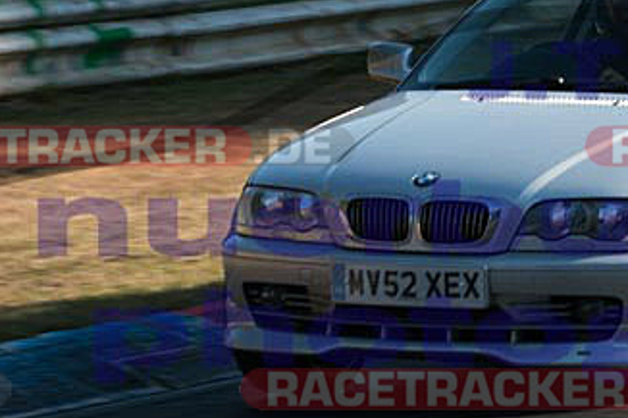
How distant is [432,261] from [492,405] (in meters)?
0.87

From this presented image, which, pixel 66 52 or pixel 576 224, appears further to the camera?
pixel 66 52

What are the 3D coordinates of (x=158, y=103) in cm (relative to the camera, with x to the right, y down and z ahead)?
(-82, -56, 2962)

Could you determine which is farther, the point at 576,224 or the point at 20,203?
the point at 20,203

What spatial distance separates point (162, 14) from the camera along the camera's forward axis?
30320mm

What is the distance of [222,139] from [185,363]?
846 centimetres

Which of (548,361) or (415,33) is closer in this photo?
(548,361)

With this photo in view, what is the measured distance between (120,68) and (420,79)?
10015mm

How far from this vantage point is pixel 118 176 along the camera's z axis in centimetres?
2640

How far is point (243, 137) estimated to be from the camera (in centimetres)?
2826

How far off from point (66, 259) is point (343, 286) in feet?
16.9

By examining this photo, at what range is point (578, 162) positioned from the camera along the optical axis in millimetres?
17623

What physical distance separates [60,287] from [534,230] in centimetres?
452

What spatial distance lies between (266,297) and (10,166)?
8.62 meters

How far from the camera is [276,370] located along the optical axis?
61.7 feet

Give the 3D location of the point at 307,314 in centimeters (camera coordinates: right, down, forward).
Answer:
(-2, 34, 1799)

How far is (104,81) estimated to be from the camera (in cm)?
2985

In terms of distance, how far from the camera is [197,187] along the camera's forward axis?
85.1 feet

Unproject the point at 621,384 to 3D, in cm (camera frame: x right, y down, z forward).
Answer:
(103, 59, 1871)

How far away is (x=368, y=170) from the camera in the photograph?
17.8m

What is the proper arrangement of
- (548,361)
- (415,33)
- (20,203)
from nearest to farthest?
(548,361) < (20,203) < (415,33)

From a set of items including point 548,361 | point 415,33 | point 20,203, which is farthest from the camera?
point 415,33

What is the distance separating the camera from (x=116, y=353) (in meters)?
19.6
